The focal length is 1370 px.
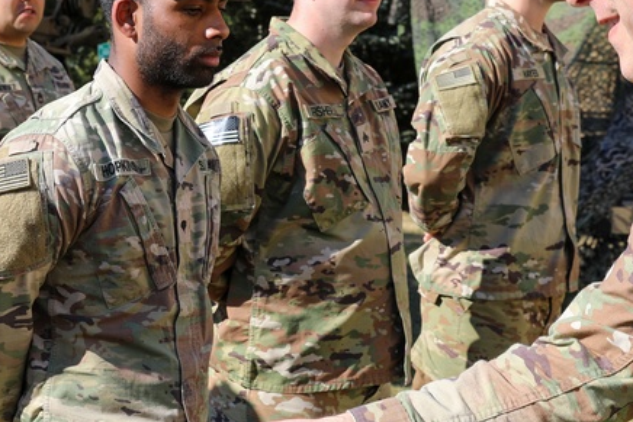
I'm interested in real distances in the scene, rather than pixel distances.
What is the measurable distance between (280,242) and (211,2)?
995mm

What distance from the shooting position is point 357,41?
17579 millimetres

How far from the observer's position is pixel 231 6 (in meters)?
18.9

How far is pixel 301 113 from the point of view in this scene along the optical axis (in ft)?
14.1

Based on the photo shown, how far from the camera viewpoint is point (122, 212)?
10.6ft

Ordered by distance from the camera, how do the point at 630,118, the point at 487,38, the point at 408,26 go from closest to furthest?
the point at 487,38
the point at 630,118
the point at 408,26

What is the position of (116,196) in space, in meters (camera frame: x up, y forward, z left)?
(0.03, 3.22, 0.47)

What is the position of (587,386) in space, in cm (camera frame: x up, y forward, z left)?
(-31, 244, -48)

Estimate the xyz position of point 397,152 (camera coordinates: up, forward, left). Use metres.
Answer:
(0.20, 4.70, -0.28)

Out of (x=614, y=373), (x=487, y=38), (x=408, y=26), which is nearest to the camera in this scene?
(x=614, y=373)

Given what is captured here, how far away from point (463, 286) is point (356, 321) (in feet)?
2.27

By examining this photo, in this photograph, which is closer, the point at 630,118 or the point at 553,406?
the point at 553,406

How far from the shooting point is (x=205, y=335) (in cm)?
342

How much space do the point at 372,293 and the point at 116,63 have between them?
125 centimetres

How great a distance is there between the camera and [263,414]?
421 centimetres

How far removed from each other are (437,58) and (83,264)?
209 cm

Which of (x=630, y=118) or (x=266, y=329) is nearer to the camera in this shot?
(x=266, y=329)

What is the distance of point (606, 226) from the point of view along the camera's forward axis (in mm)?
11368

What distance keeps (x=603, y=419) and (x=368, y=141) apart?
6.96 ft

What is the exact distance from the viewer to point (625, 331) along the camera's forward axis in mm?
2418

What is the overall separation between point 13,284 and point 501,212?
2.24m

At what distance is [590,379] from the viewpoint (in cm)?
244

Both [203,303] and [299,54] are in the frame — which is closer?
[203,303]
